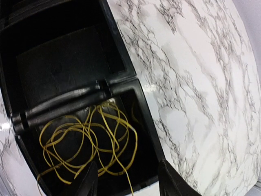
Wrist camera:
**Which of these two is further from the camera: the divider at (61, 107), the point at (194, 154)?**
the point at (194, 154)

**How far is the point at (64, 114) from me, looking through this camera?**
12.3 cm

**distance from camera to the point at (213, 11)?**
27.2 cm

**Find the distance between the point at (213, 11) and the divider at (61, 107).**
39.8 cm

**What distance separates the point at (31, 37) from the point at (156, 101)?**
21.8 cm

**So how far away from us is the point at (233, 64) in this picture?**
27.6 cm

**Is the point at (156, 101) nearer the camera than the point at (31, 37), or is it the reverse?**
the point at (31, 37)

